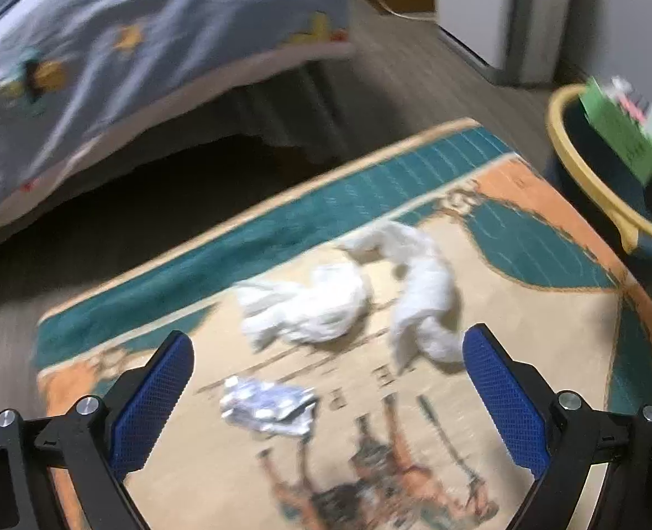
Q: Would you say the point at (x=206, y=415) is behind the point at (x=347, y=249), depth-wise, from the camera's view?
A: no
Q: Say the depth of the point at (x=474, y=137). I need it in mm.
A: 299 millimeters
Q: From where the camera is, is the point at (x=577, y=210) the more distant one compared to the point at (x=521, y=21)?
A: no
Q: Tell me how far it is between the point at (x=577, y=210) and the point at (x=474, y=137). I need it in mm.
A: 126 millimeters
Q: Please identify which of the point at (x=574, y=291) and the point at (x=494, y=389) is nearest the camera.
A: the point at (x=494, y=389)
